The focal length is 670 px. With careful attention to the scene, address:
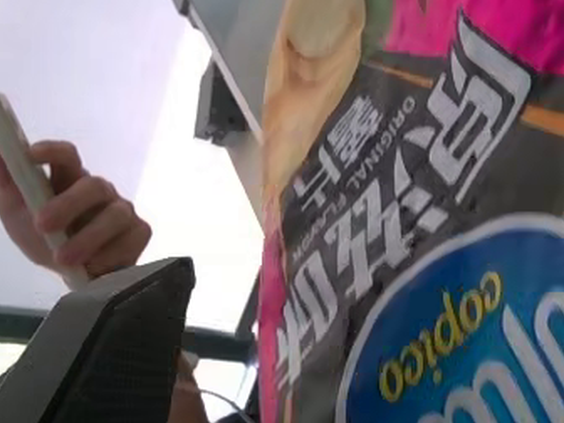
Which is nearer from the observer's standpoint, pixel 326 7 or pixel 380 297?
pixel 380 297

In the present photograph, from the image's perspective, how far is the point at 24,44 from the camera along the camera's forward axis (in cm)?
90.9

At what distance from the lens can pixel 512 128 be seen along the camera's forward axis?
0.082m

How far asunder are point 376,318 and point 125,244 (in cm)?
42.5

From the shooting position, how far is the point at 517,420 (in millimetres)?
68

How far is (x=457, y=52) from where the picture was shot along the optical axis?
0.099 meters

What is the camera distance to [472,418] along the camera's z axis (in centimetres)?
7.4

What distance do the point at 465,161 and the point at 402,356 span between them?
29mm

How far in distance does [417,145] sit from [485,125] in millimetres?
18

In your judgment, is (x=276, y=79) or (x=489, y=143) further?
(x=276, y=79)

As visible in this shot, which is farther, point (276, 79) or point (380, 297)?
point (276, 79)

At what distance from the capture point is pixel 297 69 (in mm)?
160

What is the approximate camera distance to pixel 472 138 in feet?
0.298

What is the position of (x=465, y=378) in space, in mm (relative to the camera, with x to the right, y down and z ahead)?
(22, 20, 76)

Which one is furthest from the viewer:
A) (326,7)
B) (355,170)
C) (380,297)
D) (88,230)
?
(88,230)

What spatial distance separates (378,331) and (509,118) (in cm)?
3.5

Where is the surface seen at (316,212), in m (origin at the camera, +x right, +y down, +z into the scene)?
(0.007, 0.000, 0.133)

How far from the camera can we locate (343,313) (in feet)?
0.353

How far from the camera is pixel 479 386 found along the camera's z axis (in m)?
0.074

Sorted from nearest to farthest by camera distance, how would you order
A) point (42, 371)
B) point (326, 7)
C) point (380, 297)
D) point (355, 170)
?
point (42, 371) < point (380, 297) < point (355, 170) < point (326, 7)

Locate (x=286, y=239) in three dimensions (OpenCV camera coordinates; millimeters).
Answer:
(1, 6, 142)

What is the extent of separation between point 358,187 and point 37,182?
377 millimetres
